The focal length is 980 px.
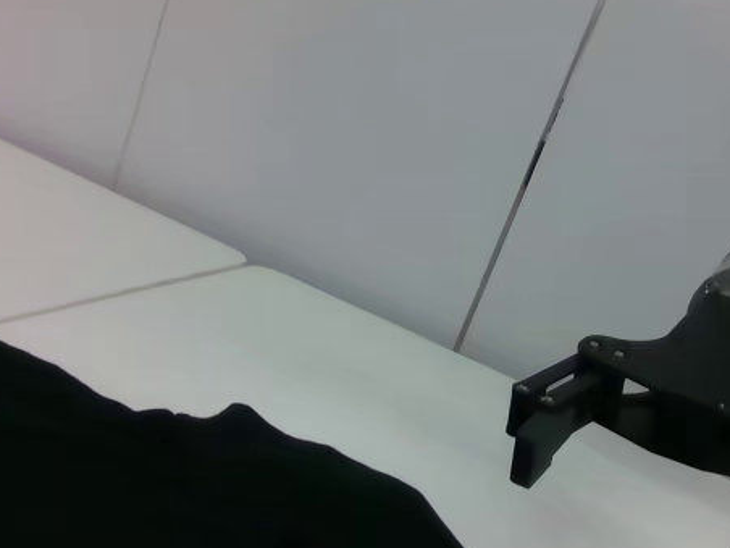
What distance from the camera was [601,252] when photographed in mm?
854

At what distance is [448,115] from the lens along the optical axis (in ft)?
2.880

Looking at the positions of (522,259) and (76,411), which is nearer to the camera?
(76,411)

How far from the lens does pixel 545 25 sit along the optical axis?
84.4 cm

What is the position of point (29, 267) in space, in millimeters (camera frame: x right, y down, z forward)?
(-235, -4, 696)

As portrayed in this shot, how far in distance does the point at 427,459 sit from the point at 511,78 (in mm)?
379

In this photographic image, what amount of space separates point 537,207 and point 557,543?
0.365m

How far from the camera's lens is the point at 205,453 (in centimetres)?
51.3

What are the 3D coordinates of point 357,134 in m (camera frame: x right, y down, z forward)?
(-0.007, -0.127, 0.905)

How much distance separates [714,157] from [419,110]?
0.253 metres

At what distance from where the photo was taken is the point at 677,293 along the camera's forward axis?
83.8 centimetres

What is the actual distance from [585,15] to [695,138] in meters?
0.136

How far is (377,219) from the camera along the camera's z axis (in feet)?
2.984

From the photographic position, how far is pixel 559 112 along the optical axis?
848mm

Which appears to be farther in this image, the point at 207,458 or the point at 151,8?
the point at 151,8

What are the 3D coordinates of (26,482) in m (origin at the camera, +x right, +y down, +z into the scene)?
(-0.151, 0.093, 0.438)

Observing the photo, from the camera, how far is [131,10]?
95.2cm

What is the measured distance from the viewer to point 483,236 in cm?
88.3

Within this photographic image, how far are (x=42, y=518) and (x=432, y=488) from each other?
24.6cm

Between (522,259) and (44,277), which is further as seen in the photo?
(522,259)

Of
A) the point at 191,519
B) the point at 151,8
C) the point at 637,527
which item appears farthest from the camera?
the point at 151,8

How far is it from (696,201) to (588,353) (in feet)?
1.473

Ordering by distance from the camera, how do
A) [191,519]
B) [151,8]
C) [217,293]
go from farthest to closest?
[151,8] > [217,293] > [191,519]
